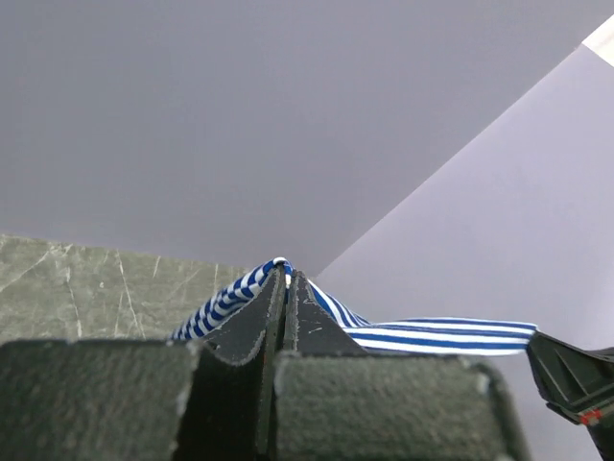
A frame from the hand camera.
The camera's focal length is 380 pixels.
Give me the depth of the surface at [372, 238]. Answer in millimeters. 1057 mm
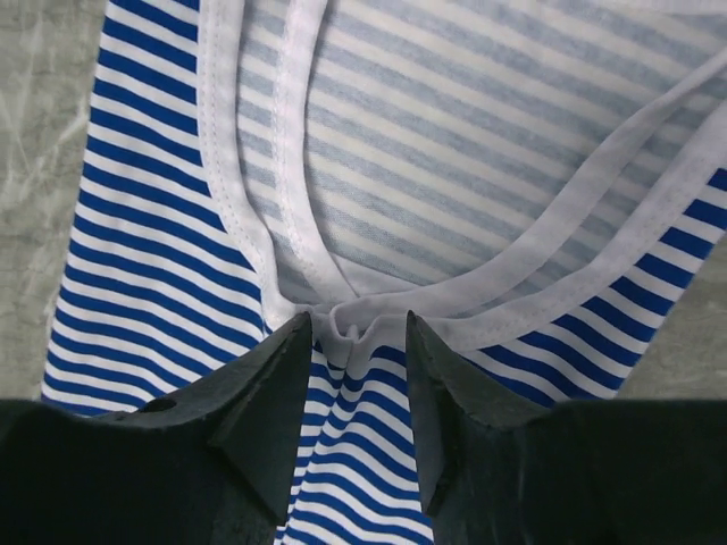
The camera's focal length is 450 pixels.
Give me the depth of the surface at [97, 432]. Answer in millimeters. 41 mm
